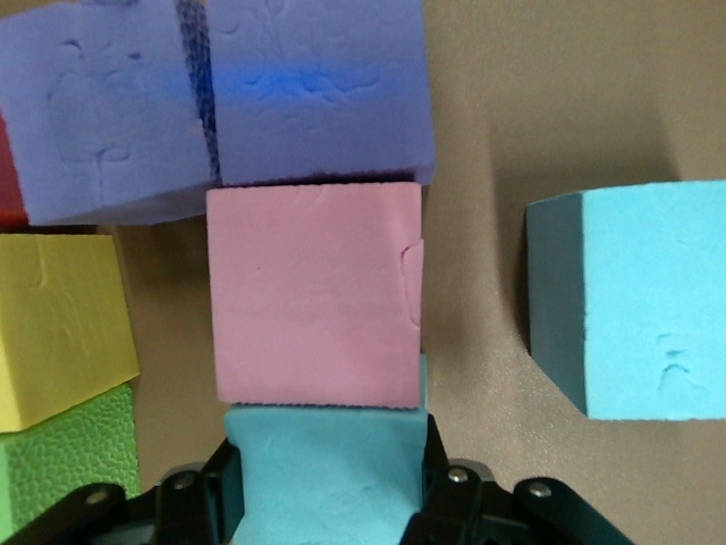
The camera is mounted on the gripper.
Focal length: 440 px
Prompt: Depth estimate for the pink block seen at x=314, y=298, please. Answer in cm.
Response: It's about 12.2 cm away.

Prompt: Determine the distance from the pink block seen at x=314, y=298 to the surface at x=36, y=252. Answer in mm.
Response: Estimated: 107 mm.

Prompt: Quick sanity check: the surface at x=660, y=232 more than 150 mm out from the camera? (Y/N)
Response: N

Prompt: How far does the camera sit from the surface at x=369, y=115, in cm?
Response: It's roughly 11.6 cm from the lens.

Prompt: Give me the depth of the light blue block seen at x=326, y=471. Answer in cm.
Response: That's 12.7 cm.

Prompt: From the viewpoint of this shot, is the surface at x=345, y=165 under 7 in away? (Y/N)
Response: Y

